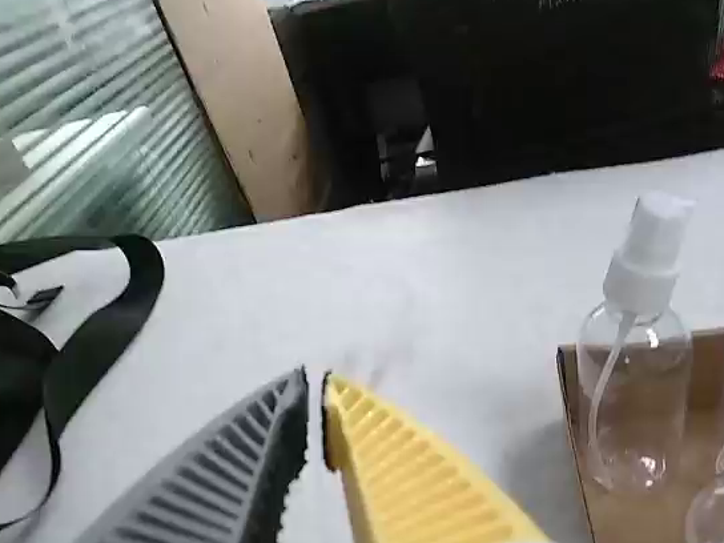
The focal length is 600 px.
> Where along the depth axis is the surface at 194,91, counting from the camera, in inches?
Roughly 41.6 inches
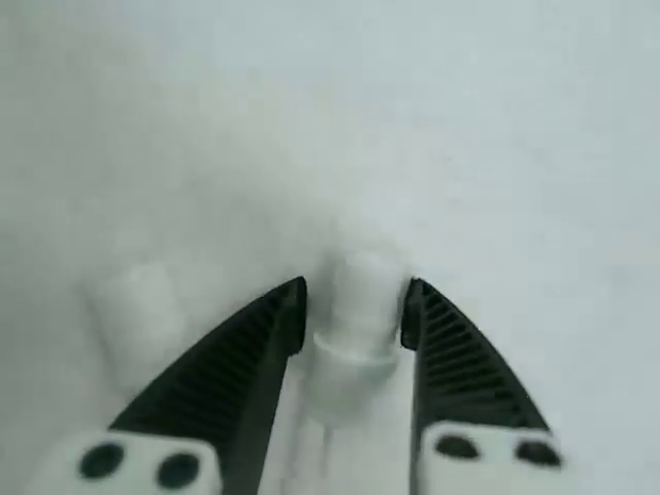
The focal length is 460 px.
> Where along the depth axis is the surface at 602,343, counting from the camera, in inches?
Roughly 6.4 inches
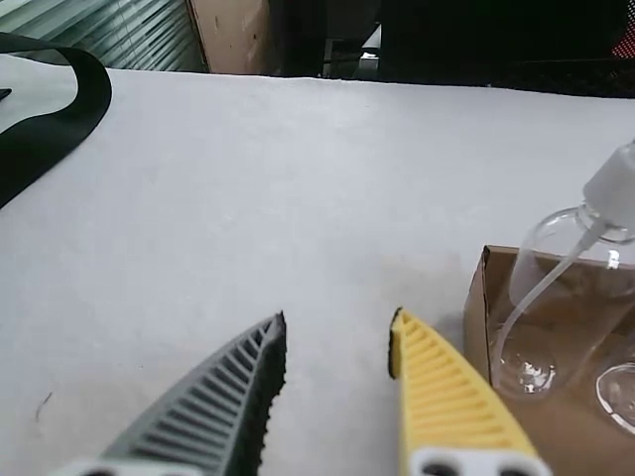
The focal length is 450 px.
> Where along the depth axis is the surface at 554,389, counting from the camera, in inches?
Roughly 8.9 inches
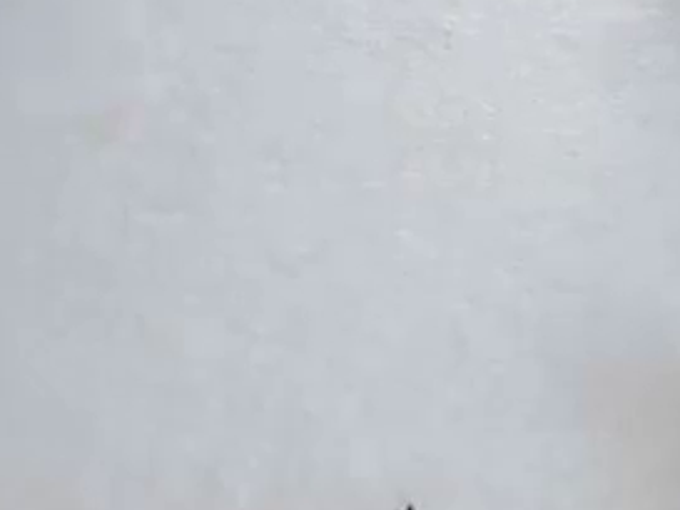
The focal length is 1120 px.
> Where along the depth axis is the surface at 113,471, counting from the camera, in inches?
Roughly 11.3 inches
